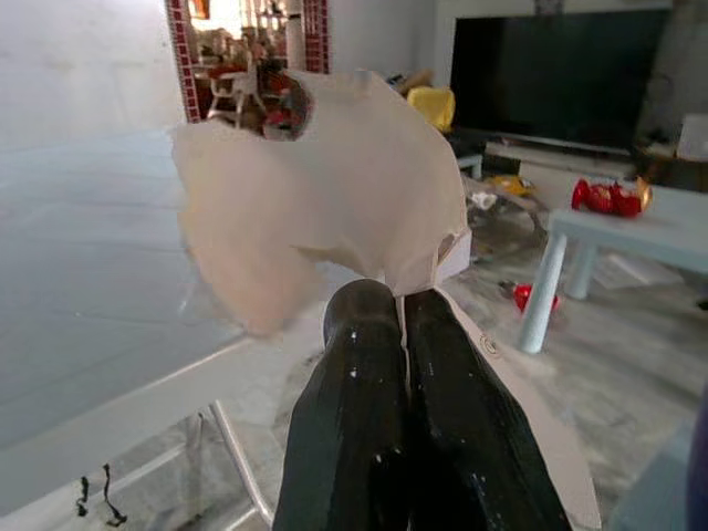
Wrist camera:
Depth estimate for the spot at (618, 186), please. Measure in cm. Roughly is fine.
~119cm
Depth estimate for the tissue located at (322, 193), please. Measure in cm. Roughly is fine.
~12cm
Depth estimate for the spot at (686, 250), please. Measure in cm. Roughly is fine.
~100cm
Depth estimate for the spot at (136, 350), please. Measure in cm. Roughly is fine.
~31cm
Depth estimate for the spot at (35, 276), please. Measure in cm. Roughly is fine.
~41cm
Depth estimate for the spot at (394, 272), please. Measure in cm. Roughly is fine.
~10cm
